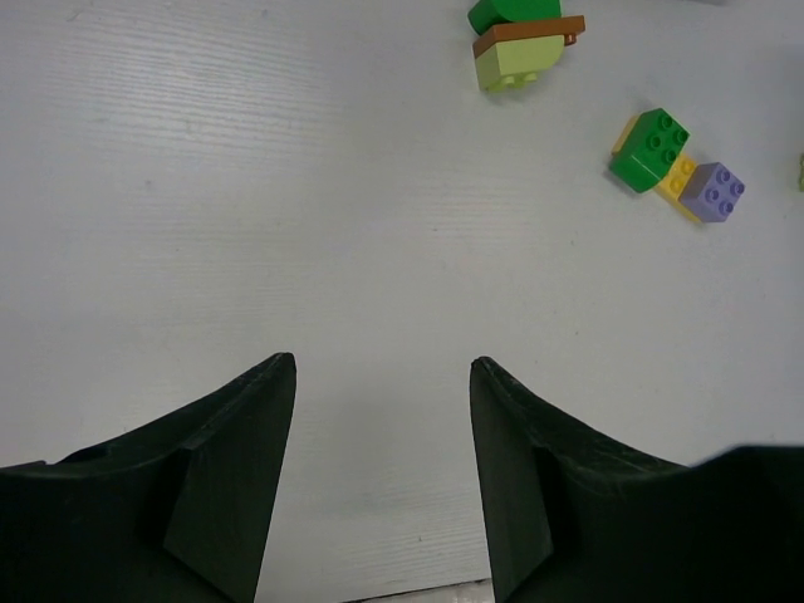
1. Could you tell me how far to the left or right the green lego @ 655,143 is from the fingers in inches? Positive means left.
-7.1
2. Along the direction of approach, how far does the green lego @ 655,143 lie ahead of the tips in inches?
8.6
